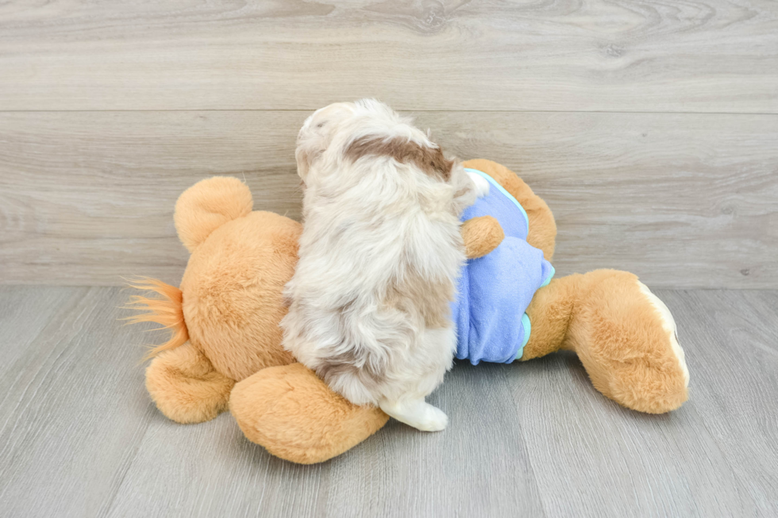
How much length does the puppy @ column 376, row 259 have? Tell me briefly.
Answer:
I'd guess 0.259 m.
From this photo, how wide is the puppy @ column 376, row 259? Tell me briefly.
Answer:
Just about 0.138 m.
